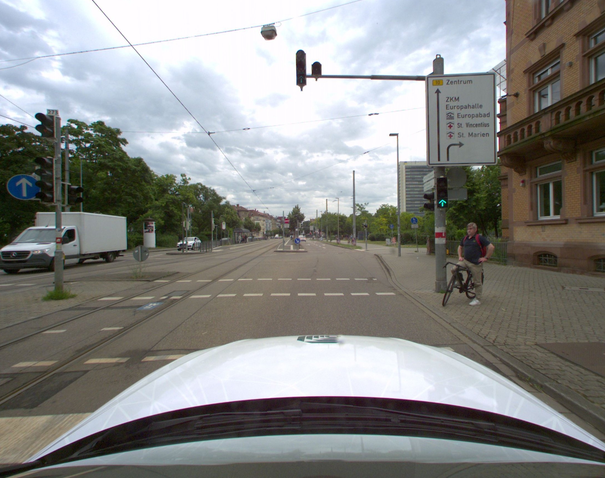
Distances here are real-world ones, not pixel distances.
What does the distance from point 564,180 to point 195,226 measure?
79.2 metres

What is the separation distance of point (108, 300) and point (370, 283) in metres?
7.29

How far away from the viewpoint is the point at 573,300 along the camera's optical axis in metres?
5.51

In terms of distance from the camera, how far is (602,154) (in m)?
9.24

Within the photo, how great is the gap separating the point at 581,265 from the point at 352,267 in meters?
8.37

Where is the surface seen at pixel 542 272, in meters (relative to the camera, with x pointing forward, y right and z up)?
(9.22, 8.61, -1.17)

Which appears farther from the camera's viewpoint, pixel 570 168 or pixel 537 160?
pixel 537 160

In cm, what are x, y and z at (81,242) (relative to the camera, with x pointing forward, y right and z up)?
(1523, -1198, -15)

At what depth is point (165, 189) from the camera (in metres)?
44.3

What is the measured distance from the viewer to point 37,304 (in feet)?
21.4

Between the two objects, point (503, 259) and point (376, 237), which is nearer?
point (503, 259)

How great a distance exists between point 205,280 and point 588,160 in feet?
44.2

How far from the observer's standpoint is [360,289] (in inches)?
305

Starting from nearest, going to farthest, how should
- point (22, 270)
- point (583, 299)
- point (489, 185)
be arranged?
1. point (583, 299)
2. point (22, 270)
3. point (489, 185)

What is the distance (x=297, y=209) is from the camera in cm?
4513

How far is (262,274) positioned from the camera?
1098 centimetres

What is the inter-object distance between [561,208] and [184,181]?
1901 inches

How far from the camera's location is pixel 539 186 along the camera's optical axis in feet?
33.4

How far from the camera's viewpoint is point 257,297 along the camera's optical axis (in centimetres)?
676

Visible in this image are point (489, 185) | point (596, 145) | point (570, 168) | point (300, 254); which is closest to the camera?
point (596, 145)

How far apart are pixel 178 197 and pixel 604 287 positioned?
50.5 meters

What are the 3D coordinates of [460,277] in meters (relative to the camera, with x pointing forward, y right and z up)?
(5.94, 3.59, -0.85)

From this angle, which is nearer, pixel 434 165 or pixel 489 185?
pixel 434 165
